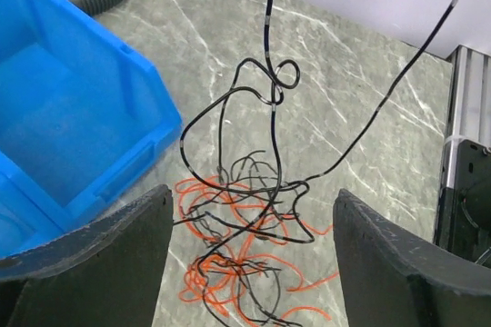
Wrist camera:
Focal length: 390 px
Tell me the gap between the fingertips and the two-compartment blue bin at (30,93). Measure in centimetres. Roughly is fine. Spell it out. forty centimetres
